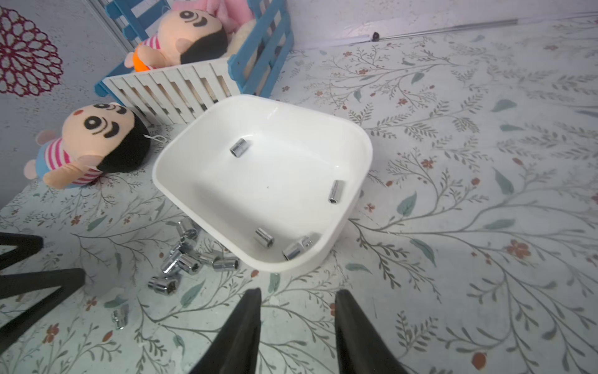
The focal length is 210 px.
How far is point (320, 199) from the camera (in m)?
0.25
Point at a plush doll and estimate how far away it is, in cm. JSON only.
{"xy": [102, 143], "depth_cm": 31.9}
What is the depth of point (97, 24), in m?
0.60
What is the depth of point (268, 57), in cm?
40.3
